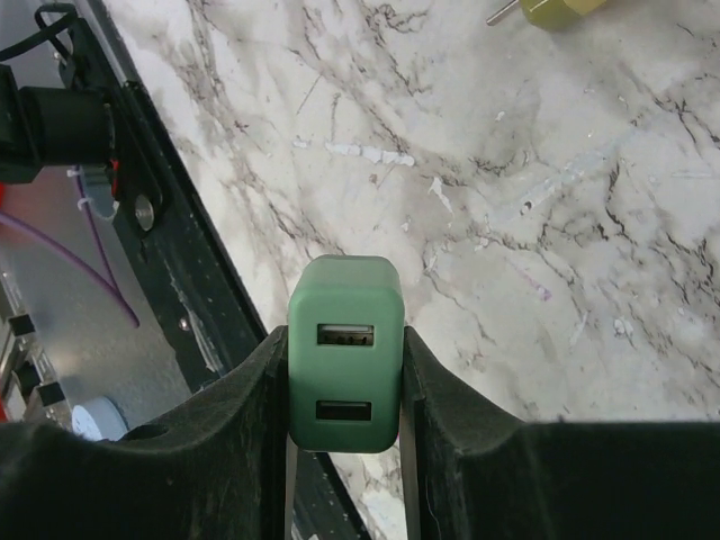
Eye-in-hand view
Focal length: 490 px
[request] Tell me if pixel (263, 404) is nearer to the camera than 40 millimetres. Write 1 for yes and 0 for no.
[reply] 0
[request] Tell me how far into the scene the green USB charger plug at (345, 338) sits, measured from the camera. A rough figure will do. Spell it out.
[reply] one hundred eleven millimetres
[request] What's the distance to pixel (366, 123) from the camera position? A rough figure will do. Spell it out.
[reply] two hundred fifty-two millimetres
